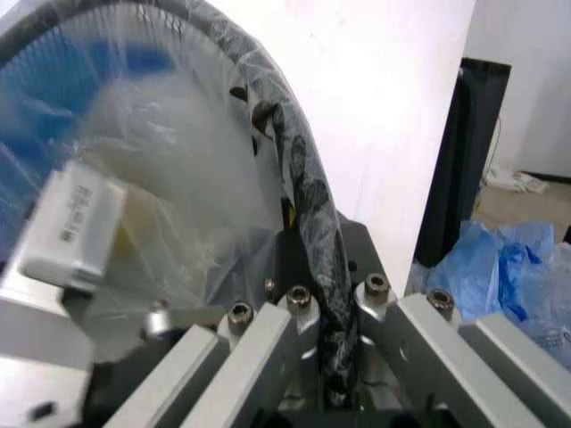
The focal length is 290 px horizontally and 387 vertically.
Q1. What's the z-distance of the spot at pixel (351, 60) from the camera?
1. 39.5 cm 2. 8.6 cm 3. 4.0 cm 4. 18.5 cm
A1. 1

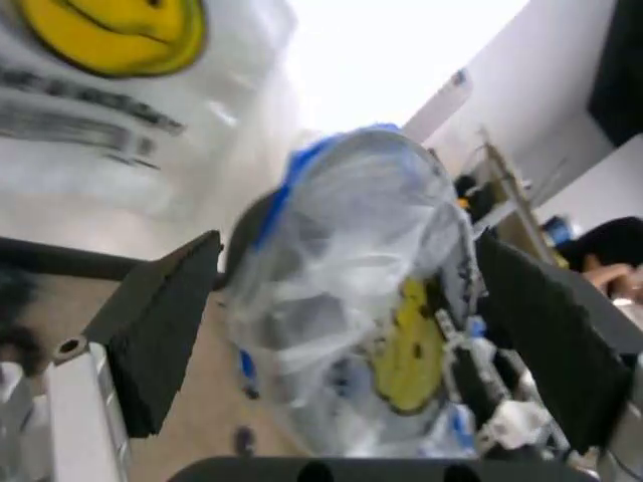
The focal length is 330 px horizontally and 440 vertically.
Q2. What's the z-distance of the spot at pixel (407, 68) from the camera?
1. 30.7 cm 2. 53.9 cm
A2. 2

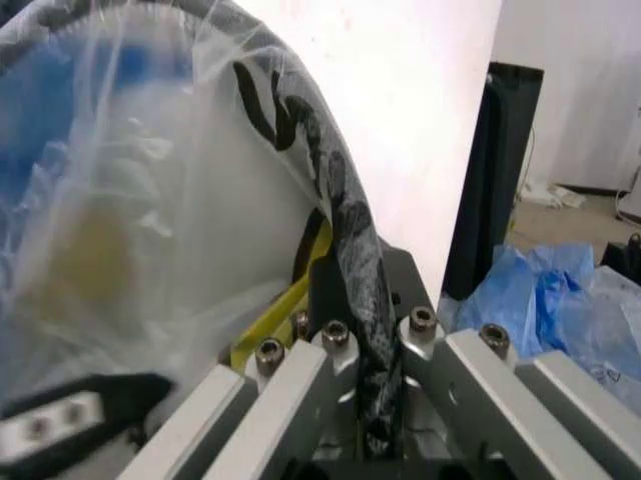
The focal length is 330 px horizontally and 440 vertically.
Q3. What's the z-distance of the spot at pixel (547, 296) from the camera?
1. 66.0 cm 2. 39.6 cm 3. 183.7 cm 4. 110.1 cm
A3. 1

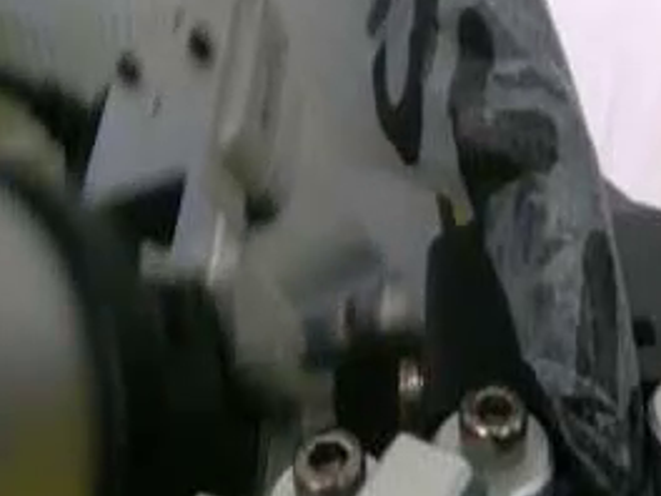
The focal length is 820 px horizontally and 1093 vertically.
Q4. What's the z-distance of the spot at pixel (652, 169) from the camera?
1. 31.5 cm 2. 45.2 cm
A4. 2

